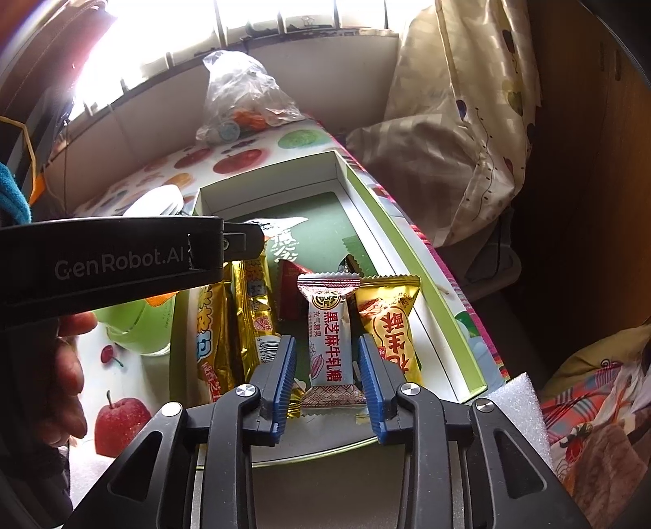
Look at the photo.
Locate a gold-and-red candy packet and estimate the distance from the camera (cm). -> x=391, y=322, 12.3 cm
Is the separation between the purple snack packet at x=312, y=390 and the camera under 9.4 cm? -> Not visible.
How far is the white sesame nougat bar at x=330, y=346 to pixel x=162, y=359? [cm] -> 13.0
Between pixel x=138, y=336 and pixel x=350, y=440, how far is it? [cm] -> 14.3
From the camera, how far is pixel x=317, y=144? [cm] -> 34.2
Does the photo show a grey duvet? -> No.
